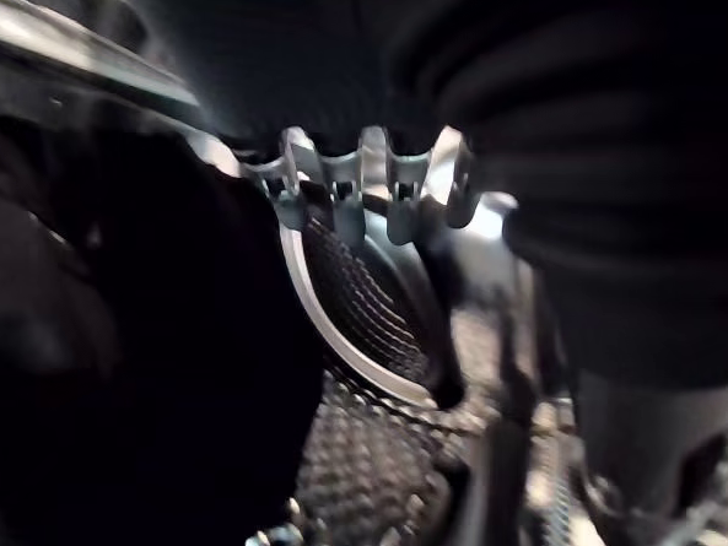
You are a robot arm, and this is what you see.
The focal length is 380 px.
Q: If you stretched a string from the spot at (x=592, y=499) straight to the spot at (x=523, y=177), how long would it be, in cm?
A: roughly 8.9 cm
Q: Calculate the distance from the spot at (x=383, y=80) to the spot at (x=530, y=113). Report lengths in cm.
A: roughly 2.8 cm
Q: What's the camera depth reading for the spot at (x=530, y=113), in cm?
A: roughly 5.8 cm
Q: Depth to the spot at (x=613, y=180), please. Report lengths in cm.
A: roughly 5.4 cm
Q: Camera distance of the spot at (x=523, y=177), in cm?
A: roughly 6.4 cm
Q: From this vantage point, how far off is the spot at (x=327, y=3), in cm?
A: roughly 6.5 cm
